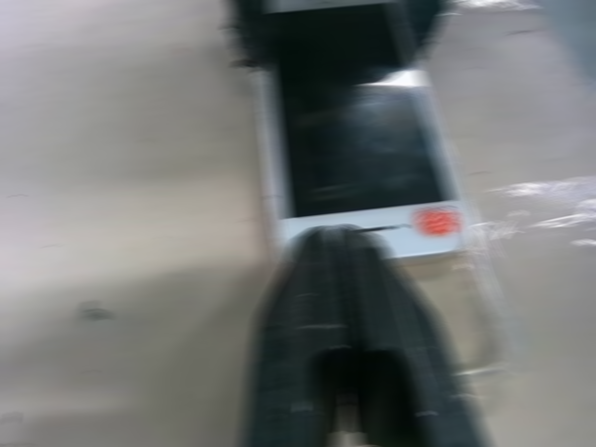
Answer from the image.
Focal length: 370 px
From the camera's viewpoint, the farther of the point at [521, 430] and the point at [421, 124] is the point at [421, 124].
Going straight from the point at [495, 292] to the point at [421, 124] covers 5.5 centimetres.
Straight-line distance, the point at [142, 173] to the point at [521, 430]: 12.6 centimetres.
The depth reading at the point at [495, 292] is 9.8 centimetres.
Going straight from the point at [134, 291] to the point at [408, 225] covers 7.8 centimetres.
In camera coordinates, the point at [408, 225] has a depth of 10.3 centimetres.
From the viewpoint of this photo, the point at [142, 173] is 12.0 centimetres away.
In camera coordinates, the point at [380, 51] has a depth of 12.7 centimetres.
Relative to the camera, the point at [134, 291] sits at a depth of 10.1 centimetres.
